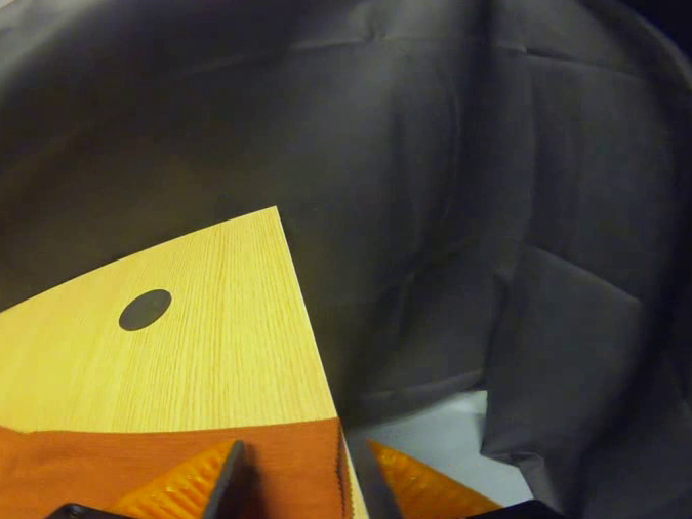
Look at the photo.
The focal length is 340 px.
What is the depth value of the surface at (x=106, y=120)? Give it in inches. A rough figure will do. Estimated at 10 inches.
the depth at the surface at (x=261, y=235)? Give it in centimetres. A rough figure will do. 33 centimetres, roughly.
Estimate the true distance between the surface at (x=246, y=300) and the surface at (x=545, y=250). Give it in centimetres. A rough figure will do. About 46 centimetres.
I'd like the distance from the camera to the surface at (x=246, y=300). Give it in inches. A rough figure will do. 9 inches, roughly.
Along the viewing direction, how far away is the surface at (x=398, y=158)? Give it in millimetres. The surface at (x=398, y=158) sits about 402 millimetres away.
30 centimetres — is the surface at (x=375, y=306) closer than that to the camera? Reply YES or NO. NO
